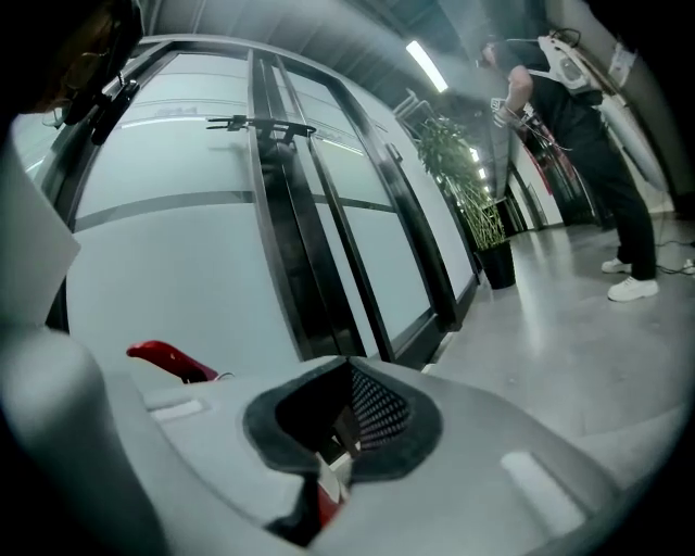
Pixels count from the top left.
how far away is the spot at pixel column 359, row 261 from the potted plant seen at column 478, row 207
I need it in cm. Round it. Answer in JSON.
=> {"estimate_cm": 149}
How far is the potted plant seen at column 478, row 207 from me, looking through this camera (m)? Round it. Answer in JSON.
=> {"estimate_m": 1.23}
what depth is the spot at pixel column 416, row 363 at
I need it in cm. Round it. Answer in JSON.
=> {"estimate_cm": 68}
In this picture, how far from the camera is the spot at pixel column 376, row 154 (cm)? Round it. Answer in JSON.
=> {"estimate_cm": 102}
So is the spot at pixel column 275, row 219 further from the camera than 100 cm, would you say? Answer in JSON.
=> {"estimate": false}
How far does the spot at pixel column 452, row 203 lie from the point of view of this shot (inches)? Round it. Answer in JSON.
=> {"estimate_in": 74}
